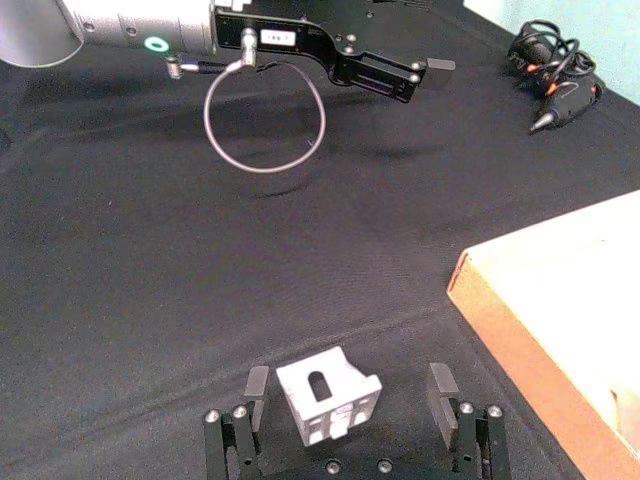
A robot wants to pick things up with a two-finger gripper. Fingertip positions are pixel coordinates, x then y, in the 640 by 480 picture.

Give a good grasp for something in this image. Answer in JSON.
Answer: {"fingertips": [[265, 414], [379, 366]]}

